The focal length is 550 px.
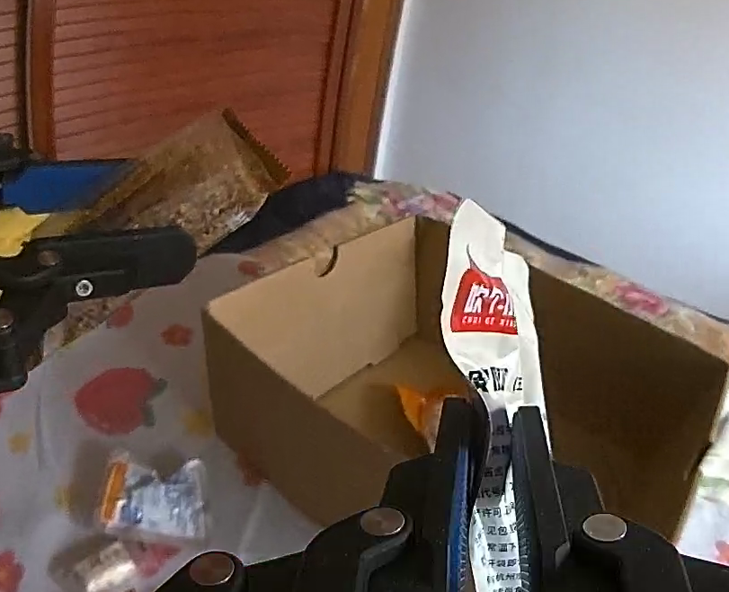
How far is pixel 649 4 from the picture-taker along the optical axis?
1.481m

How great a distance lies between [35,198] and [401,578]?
0.589 feet

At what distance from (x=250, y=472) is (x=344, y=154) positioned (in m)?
1.084

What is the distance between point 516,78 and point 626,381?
5.832 feet

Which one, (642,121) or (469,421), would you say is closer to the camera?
(469,421)

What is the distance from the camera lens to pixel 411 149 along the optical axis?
233.3 cm

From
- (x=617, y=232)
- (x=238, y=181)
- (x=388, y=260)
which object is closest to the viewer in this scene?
(x=238, y=181)

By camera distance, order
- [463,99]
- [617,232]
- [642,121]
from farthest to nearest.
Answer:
[463,99]
[617,232]
[642,121]

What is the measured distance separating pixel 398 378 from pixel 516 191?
1764mm

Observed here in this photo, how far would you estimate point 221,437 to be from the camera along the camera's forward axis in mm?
406

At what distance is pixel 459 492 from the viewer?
9.1 centimetres

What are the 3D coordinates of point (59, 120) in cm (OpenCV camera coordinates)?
(-49.1, -25.7, 74.2)

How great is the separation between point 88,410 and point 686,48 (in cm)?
187.4

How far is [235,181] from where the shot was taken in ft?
0.574

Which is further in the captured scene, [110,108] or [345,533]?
[110,108]

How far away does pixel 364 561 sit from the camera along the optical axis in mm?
74

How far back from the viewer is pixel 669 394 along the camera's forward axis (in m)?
0.380

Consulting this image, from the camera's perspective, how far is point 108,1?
704 mm

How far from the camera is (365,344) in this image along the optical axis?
1.592 ft

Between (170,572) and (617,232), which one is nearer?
(170,572)

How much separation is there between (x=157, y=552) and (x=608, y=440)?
0.366 metres

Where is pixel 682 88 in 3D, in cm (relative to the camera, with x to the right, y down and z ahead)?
(102.9, -69.7, 152.1)

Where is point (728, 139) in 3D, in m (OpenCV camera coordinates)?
(1.177, -0.520, 1.482)
